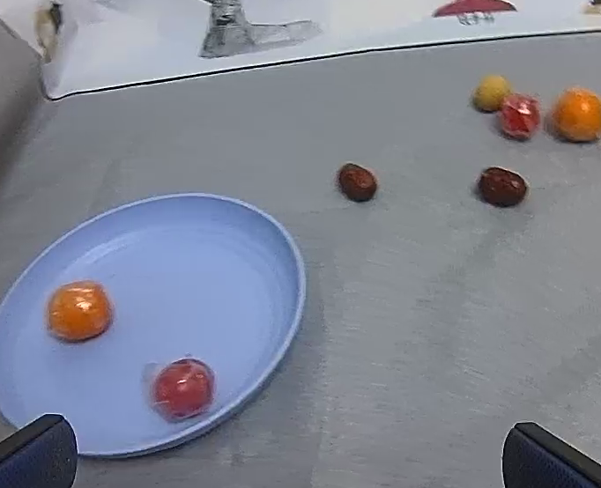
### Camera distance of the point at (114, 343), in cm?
38.1 centimetres

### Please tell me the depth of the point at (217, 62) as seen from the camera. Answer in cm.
62.3 centimetres

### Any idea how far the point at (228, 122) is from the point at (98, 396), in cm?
27.2 centimetres

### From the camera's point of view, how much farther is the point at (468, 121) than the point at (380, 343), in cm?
12.8 centimetres

